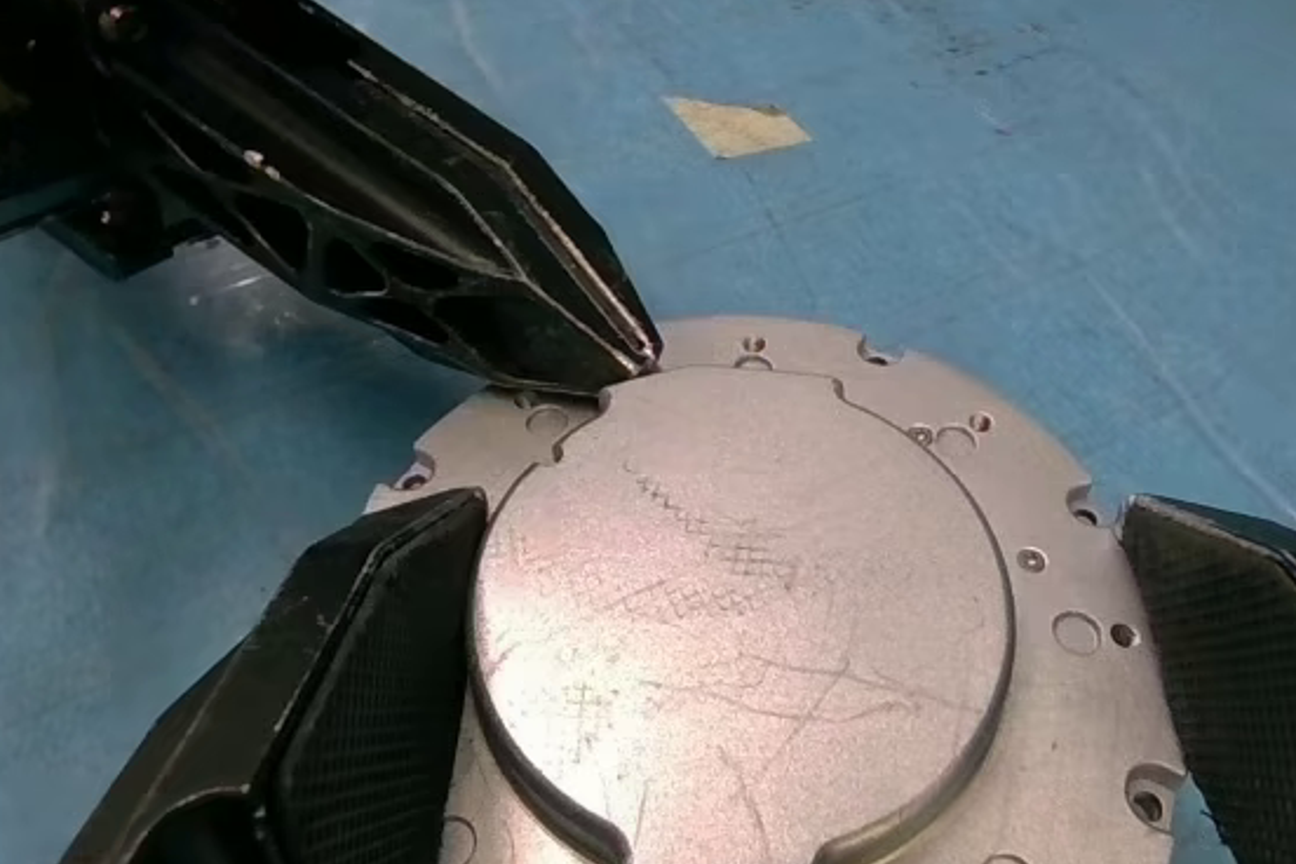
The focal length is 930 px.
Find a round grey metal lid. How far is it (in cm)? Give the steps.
Location: (813, 653)
Opposite edges: (474, 661), (1150, 656)
Size in the image = √((1150 − 474)² + (661 − 656)²) = 676 px
Actual size ≈ 6.4 cm
Distance = focal length × actual size / size in the image = 930 × 6.4 / 676 = 8.8 cm
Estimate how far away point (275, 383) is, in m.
0.163
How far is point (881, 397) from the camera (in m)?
0.115
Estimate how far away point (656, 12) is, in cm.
26.4
